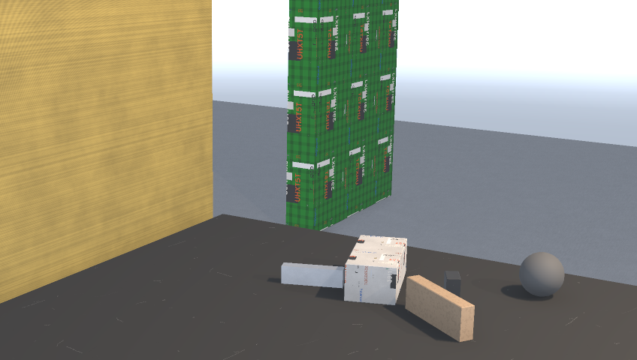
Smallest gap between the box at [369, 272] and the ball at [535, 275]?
14.9cm.
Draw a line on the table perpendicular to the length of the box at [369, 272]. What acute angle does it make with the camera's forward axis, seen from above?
79°.
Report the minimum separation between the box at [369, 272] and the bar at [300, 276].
1.0cm.
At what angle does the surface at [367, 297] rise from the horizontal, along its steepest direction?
90°.
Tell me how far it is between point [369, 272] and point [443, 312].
12.1cm.
